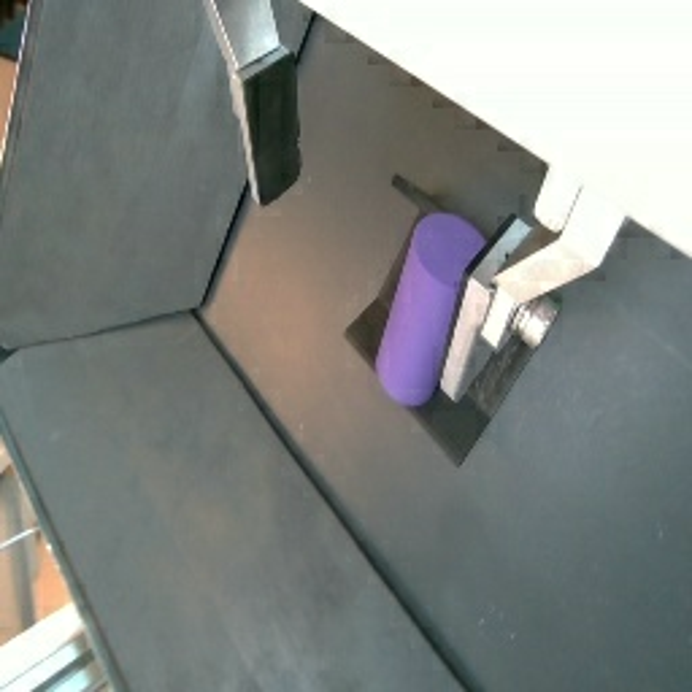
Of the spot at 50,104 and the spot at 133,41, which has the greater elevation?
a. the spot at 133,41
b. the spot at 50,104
b.
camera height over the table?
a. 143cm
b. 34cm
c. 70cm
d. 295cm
b.
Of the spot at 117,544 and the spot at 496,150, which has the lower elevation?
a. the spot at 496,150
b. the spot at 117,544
a.
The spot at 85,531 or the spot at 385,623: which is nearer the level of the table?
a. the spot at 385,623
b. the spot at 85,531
a.
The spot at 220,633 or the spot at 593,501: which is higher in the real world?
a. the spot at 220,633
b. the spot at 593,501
a.
